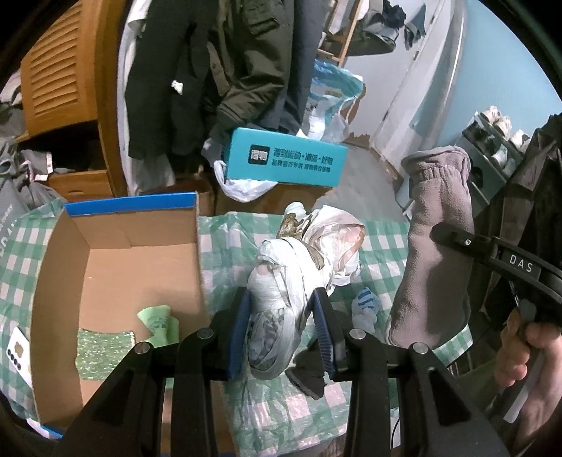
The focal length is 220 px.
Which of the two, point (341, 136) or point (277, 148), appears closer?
point (277, 148)

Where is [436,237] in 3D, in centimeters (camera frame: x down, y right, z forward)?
(0.0, 14.1, 15.6)

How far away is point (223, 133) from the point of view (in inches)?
18.50

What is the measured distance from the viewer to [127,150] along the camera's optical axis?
1.630ft

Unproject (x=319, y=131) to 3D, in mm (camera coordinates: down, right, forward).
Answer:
(-312, 117, 577)

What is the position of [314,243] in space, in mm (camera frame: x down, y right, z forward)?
(4, 23, 145)

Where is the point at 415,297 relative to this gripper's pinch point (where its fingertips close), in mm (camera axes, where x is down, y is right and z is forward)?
(19, 120, 27)

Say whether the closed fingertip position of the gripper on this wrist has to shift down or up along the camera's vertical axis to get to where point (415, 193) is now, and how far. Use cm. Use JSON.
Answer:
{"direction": "up", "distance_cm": 7.6}

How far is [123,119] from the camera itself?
0.429m

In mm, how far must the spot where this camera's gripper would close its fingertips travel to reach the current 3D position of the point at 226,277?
203

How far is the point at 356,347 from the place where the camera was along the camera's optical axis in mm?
67

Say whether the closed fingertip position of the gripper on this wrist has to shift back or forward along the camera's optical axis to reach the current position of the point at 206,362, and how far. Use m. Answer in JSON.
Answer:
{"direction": "back", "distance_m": 0.065}

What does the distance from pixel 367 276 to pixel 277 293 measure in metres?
0.360

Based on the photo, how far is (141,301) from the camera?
0.855ft

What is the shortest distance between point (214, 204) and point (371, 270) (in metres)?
0.557

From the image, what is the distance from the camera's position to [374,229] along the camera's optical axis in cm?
48.6

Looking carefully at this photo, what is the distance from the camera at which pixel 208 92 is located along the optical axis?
1.573ft

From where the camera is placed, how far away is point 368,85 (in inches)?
50.86

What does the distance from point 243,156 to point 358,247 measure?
17.27 inches

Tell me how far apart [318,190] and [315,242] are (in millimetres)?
577

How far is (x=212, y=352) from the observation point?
0.071 m

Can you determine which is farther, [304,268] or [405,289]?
[405,289]

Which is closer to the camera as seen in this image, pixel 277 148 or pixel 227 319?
pixel 227 319

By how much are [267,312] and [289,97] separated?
22.13 inches

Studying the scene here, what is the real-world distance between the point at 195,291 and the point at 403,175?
6.076 ft

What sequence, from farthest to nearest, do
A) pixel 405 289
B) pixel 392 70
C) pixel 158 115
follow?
pixel 392 70 → pixel 158 115 → pixel 405 289

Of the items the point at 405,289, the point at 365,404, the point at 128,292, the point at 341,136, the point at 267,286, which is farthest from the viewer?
the point at 341,136
